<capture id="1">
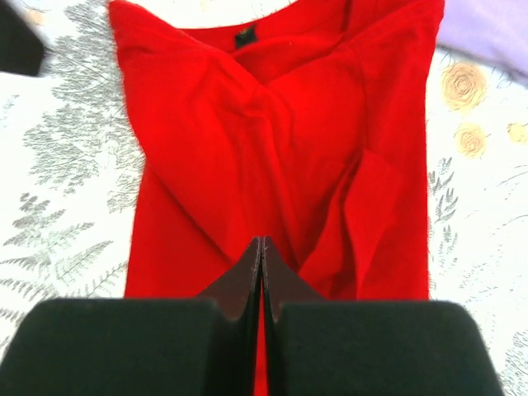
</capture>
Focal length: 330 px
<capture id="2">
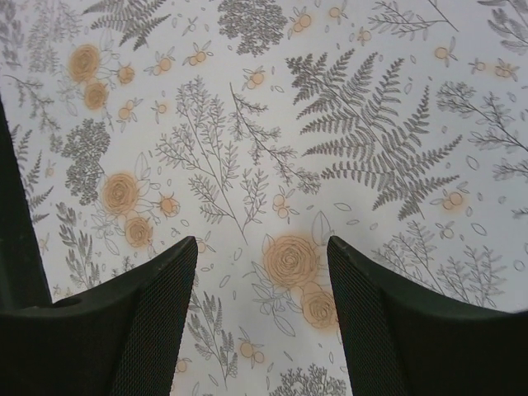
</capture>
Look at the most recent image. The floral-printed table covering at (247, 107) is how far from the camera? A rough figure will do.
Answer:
0.27 m
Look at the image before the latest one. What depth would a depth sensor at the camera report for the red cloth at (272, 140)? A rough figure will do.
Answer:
0.21 m
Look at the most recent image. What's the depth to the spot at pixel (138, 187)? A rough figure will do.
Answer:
0.30 m
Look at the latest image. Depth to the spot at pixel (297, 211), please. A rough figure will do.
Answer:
0.25 m
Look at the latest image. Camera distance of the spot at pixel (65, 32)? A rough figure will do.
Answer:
0.34 m
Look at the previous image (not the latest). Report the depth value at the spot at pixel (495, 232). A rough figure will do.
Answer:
0.24 m
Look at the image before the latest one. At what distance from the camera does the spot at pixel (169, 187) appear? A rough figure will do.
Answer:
0.19 m
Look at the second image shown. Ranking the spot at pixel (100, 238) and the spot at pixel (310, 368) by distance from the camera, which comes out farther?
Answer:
The spot at pixel (100, 238)
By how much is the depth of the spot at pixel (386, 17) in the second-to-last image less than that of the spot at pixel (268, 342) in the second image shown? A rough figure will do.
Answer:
0.04 m
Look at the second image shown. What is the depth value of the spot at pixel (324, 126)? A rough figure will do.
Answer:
0.25 m
